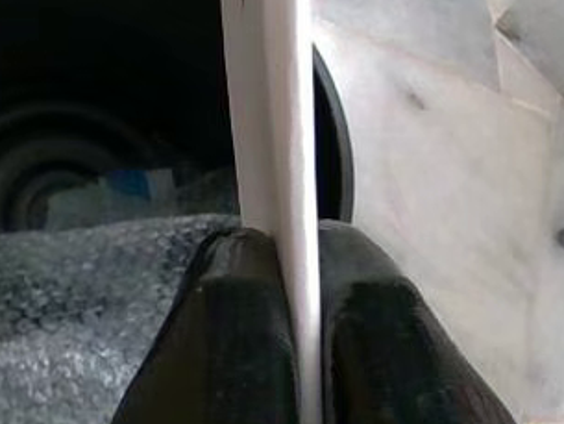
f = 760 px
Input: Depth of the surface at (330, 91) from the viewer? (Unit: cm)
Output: Somewhere near 44.6 cm.
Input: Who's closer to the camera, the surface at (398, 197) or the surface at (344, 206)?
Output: Looks like the surface at (344, 206).
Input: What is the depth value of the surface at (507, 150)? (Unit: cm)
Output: The depth is 85.2 cm.
